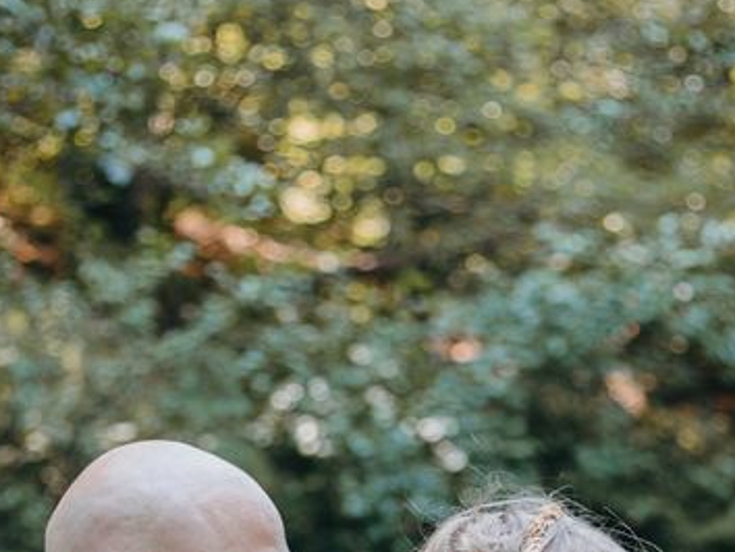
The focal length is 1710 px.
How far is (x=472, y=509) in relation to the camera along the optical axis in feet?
8.46

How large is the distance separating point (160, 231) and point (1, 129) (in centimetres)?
153

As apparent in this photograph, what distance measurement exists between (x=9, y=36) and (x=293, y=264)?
2.84 meters

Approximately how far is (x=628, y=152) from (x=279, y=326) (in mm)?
2461

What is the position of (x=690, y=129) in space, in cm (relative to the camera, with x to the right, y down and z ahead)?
(164, -75, 873)

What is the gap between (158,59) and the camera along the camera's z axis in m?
6.44

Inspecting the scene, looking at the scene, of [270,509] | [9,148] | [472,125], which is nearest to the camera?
[270,509]

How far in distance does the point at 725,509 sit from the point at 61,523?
6098 millimetres

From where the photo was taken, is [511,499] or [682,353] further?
[682,353]

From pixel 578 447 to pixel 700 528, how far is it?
778 millimetres

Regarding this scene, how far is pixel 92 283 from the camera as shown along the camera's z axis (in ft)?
23.2

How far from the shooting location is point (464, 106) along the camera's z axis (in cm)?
832

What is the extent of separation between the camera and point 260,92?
26.4 feet

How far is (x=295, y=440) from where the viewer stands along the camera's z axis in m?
6.95

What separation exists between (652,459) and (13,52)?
13.3ft

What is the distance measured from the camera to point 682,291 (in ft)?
23.8

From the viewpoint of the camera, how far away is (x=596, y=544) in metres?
2.44

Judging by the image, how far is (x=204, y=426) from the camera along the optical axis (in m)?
6.69

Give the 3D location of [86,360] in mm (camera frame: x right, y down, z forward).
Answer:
(-1122, 335, 6786)

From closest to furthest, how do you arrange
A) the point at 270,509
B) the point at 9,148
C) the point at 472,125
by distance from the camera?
the point at 270,509
the point at 9,148
the point at 472,125

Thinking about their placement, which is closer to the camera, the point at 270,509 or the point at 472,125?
the point at 270,509

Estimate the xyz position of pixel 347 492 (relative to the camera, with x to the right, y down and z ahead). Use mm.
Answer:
(-79, 868, 6824)

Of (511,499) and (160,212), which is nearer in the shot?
(511,499)
